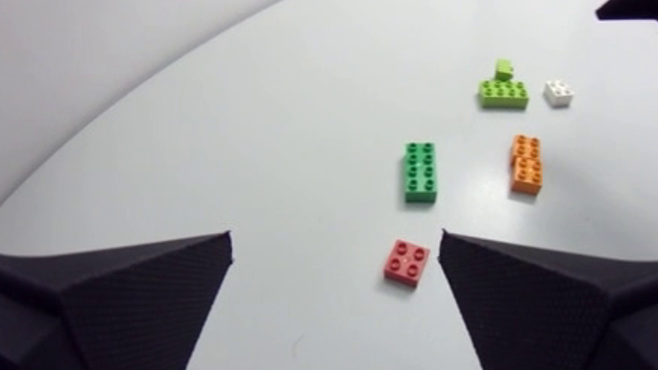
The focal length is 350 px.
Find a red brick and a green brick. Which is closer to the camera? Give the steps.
Red brick: pixel (405, 264), depth ≈ 27.4 cm
Green brick: pixel (420, 170), depth ≈ 33.6 cm
Comparison: 27.4 < 33.6
Closer: red brick
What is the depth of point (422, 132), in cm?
39.3
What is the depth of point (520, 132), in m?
0.370
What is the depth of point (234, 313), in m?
0.283
